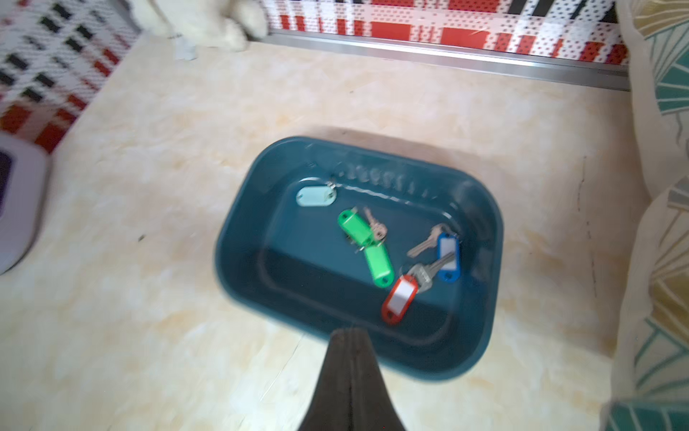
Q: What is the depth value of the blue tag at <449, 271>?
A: The distance between the lens and the blue tag at <449, 271> is 9.9 inches.
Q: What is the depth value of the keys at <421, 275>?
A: The distance between the lens and the keys at <421, 275> is 10.0 inches.
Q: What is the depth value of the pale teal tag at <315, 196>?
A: The distance between the lens and the pale teal tag at <315, 196> is 11.8 inches.
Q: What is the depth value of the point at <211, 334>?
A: The distance between the lens and the point at <211, 334> is 10.7 inches.
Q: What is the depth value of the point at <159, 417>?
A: The distance between the lens and the point at <159, 417> is 9.9 inches.
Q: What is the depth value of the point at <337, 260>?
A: The distance between the lens and the point at <337, 260> is 10.8 inches.
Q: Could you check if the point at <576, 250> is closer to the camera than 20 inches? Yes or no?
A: Yes.
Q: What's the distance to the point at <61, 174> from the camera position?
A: Along the camera's viewing axis, the point at <61, 174> is 15.0 inches out.
